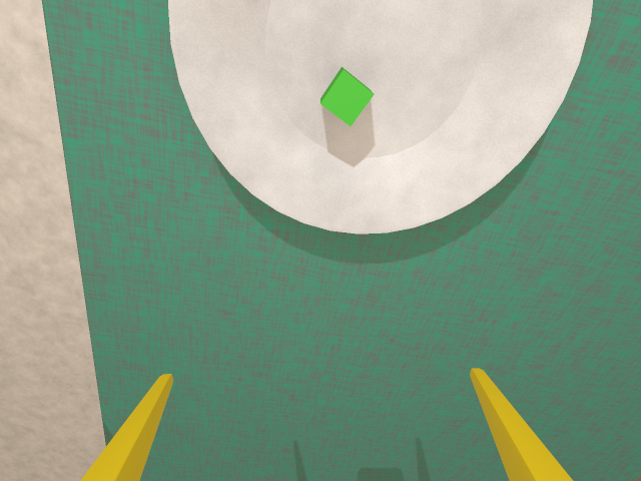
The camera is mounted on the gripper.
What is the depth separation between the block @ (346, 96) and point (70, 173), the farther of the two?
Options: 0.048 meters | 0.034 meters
0.048 meters

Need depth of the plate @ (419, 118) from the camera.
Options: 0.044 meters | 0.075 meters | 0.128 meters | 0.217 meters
0.217 meters

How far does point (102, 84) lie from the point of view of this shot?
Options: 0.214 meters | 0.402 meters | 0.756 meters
0.214 meters

